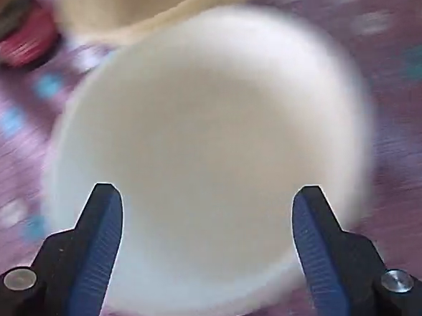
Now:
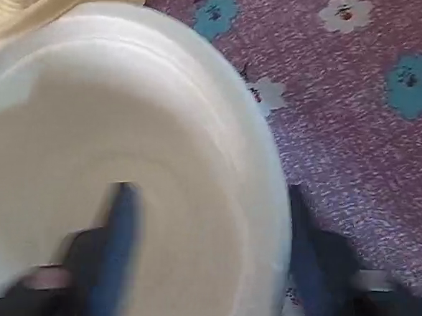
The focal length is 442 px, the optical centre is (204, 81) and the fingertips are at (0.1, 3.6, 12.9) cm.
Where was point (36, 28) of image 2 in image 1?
[171, 26]
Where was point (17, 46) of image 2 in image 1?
[161, 38]
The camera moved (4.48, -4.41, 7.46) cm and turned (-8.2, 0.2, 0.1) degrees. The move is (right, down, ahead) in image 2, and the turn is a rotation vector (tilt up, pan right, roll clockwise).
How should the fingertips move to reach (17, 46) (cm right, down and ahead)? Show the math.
Match in image 1: (161, 38)
Lens distortion: too large to triangulate
Estimated depth: about 15.7 cm
Right of the camera: about -7.1 cm
Down from the camera: about -1.3 cm
Offset = (right, down, depth) - fingertips = (-7.1, -1.3, 15.7) - (0.1, 3.6, 12.9) = (-7.2, -4.9, 2.8) cm
Between the fingers? no
